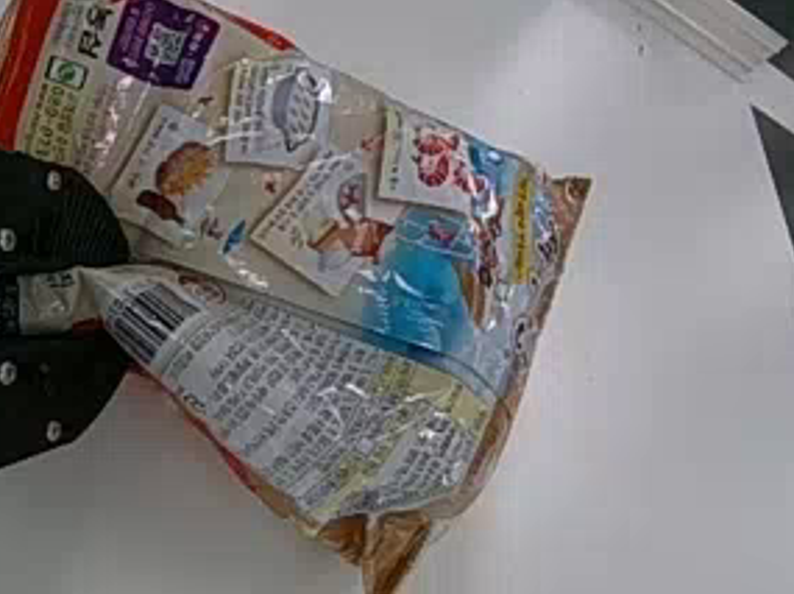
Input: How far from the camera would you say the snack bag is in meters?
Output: 0.182 meters
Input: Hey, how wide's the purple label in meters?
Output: 0.027 meters
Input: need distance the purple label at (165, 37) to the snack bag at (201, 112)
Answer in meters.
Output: 0.026 meters
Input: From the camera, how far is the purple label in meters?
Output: 0.184 meters
